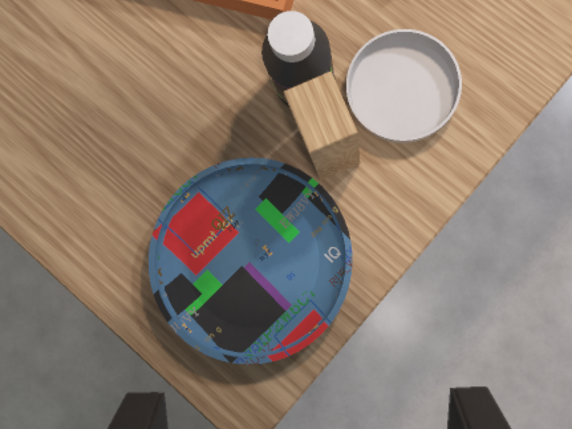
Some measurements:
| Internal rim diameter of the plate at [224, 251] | 0.146 m |
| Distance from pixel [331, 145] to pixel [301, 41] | 0.071 m |
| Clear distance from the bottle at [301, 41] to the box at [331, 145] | 0.010 m |
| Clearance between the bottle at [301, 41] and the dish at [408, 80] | 0.010 m |
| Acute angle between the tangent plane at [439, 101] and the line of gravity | 90 deg |
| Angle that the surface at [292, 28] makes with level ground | 0 deg |
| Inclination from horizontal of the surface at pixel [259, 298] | 0 deg |
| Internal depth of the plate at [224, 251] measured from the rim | 0.017 m |
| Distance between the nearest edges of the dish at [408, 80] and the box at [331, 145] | 0.009 m |
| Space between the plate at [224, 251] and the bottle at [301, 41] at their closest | 0.046 m |
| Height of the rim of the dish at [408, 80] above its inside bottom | 0.015 m |
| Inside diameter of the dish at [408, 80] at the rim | 0.084 m |
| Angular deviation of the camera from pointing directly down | 10 deg |
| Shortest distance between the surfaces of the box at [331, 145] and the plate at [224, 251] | 0.004 m |
